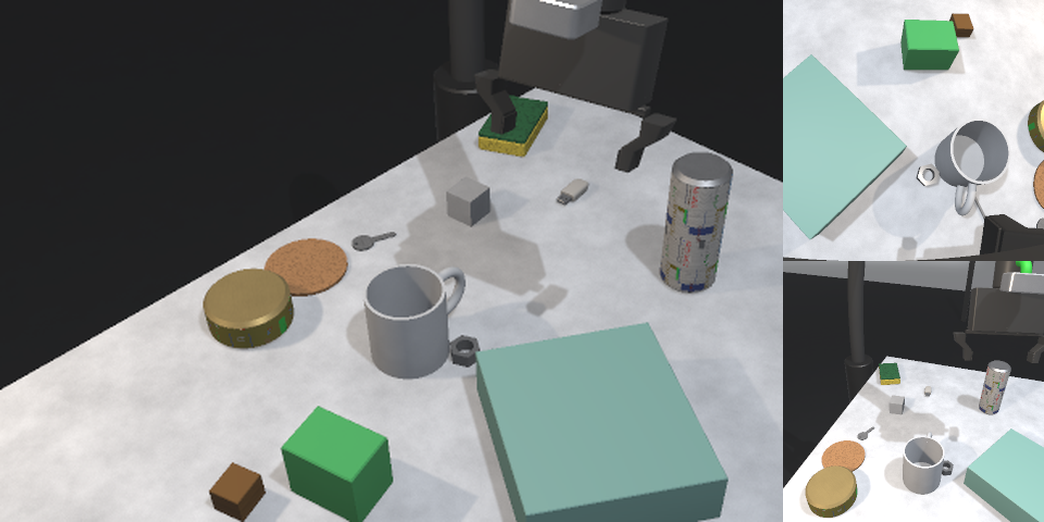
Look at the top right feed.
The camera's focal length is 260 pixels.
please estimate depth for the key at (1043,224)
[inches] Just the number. 13.5
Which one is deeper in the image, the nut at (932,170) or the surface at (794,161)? nut at (932,170)
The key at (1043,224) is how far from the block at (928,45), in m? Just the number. 0.308
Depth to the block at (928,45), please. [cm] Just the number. 32.4
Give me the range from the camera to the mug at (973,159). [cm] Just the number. 35.2
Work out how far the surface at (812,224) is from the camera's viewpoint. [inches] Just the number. 10.1
